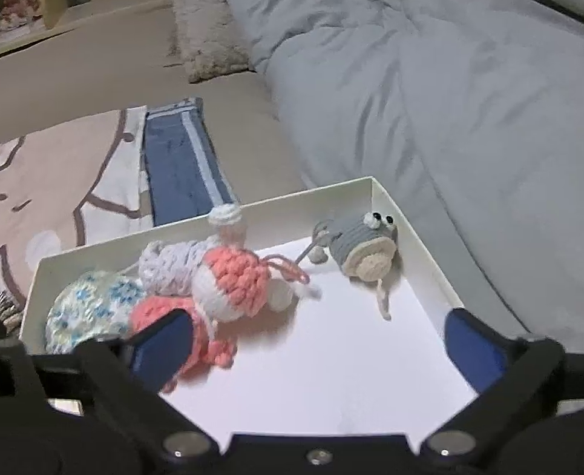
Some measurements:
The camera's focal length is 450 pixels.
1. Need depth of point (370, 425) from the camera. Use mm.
279 millimetres
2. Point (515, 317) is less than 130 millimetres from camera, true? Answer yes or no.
no
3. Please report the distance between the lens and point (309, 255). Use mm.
390 millimetres
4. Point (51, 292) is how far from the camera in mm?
359 millimetres
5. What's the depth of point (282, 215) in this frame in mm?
394 millimetres
